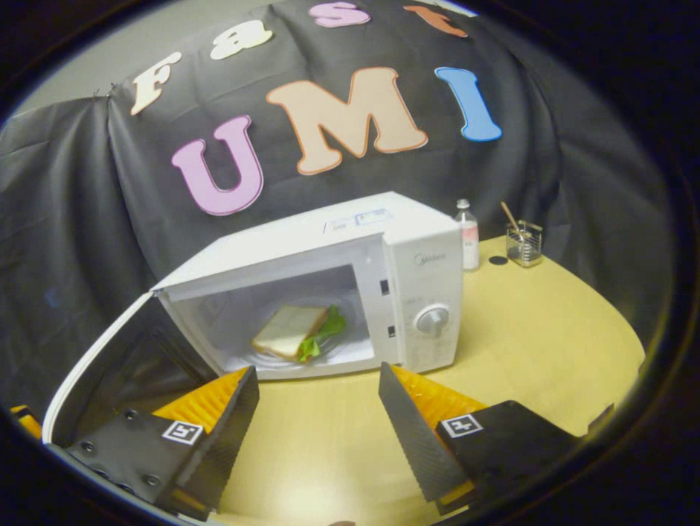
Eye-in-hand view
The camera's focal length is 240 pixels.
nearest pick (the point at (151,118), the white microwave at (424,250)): white microwave at (424,250)
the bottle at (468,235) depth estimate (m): 0.534
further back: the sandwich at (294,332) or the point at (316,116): point at (316,116)
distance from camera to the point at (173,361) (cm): 24.4
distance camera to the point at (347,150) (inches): 22.3
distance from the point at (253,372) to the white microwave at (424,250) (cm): 19.4
